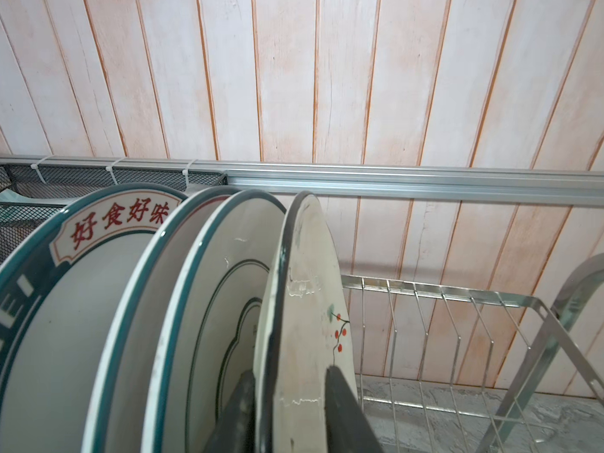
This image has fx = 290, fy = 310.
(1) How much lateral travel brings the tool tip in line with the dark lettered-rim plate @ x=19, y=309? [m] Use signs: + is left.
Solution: 0.103
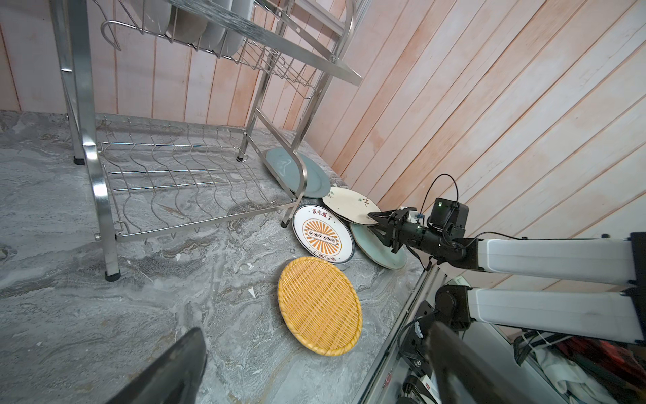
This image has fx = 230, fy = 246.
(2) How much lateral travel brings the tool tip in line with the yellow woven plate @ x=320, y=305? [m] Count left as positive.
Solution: -0.011
